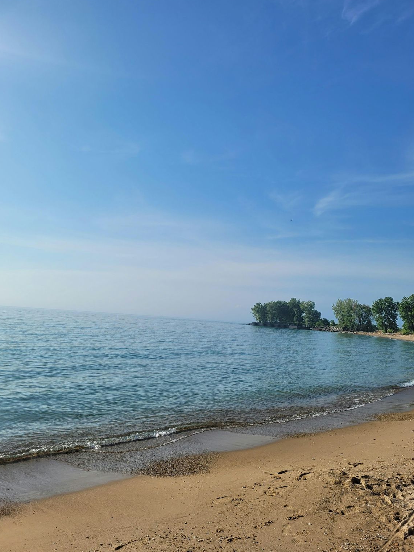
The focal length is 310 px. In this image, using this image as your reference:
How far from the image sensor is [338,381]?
26758 millimetres

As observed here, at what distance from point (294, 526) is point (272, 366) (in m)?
29.1

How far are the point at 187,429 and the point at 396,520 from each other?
9.35 m

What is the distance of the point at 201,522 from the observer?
617 centimetres

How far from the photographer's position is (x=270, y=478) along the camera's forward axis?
8384 millimetres

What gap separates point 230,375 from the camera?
2708cm

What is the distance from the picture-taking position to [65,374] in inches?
916

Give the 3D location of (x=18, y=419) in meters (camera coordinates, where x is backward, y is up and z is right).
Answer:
(-13.71, -6.38, -8.26)

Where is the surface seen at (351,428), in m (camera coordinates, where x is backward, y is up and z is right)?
(-14.22, -7.07, 6.60)

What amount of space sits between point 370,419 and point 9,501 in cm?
1581

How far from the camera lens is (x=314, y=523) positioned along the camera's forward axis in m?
5.72

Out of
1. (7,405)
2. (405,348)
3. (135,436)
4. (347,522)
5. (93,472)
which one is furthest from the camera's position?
(405,348)

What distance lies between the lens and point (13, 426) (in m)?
13.0

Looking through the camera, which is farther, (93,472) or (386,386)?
(386,386)

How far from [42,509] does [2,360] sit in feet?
82.2

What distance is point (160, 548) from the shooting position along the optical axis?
5170mm

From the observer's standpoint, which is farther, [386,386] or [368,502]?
[386,386]

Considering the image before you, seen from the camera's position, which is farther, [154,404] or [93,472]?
[154,404]

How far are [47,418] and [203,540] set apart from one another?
1133 cm

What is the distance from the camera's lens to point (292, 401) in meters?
19.5

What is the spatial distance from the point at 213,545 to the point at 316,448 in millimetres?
7554

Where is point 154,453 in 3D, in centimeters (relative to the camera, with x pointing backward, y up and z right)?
(-1097, -631, -185)

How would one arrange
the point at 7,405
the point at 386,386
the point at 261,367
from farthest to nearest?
1. the point at 261,367
2. the point at 386,386
3. the point at 7,405
